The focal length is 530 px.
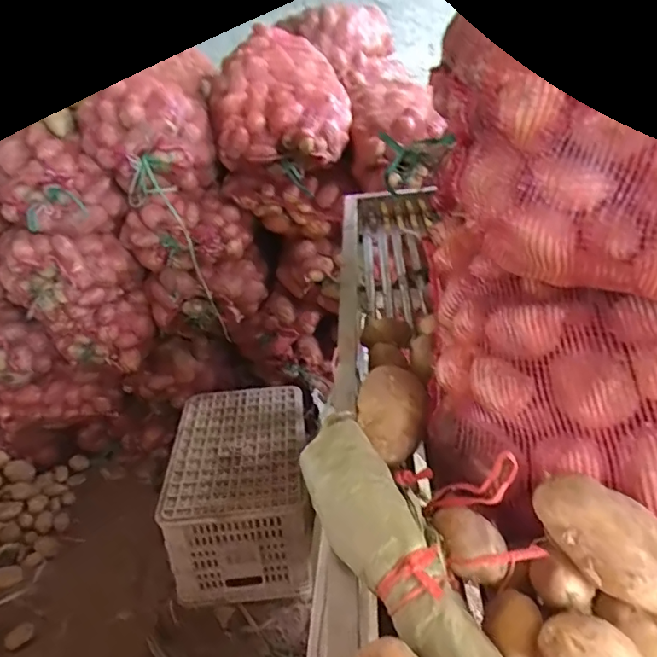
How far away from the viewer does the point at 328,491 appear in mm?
465

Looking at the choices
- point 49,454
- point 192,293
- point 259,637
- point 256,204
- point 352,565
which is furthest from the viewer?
point 49,454

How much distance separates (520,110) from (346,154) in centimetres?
107.1

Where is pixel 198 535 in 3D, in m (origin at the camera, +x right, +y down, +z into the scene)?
(-0.312, 0.495, 1.274)

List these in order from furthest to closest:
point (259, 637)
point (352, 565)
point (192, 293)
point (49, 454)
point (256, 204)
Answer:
point (49, 454) > point (192, 293) > point (256, 204) > point (259, 637) > point (352, 565)

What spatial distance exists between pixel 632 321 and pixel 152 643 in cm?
132.3

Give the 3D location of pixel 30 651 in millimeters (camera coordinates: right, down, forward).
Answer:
(-778, 843, 1389)

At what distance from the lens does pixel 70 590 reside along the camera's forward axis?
1539 mm

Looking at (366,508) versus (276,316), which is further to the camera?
(276,316)

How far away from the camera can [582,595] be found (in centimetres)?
40.2

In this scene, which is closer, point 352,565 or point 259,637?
point 352,565

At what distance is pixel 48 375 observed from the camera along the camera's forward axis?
188.6cm

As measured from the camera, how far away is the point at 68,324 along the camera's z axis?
1689 millimetres

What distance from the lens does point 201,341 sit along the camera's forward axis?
1807 mm

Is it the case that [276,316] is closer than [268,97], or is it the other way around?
[268,97]

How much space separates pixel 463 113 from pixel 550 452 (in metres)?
0.320

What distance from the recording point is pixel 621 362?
439mm

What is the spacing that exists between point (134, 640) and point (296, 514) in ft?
1.781

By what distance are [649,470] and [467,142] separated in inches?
12.92

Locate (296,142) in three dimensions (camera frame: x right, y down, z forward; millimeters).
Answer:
(-82, -478, 1364)

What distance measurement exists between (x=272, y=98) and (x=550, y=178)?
3.604ft

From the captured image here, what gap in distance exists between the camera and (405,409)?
58.1cm

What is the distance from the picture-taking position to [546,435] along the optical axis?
0.461 meters
